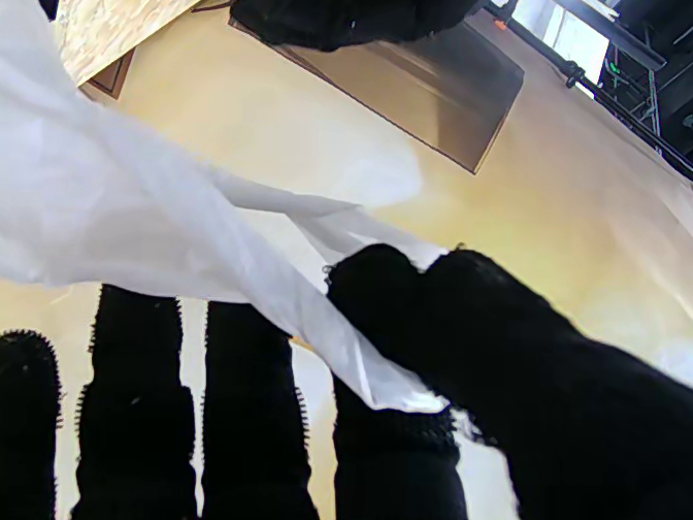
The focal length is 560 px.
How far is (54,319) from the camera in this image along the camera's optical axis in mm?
435

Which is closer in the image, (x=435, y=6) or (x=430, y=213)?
(x=435, y=6)

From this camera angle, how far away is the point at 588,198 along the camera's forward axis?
75.8cm

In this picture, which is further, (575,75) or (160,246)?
(575,75)

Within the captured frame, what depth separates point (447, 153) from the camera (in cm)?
69.2

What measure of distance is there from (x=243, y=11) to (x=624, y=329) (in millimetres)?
569

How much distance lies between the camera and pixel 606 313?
0.667m

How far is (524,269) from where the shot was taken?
65.0 centimetres

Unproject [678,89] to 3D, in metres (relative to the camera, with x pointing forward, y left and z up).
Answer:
(2.927, -1.598, 0.831)

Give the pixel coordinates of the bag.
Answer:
(79, 191)

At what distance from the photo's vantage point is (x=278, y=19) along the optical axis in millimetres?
263

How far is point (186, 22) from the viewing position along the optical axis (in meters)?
0.678

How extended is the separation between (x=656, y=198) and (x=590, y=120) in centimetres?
14.3

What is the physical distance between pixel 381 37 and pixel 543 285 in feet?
1.464

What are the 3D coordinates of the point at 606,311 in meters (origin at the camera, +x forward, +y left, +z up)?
(0.668, -0.289, -0.057)

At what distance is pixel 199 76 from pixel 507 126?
0.401 m

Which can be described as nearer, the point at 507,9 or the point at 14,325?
the point at 14,325

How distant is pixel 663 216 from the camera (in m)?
0.819
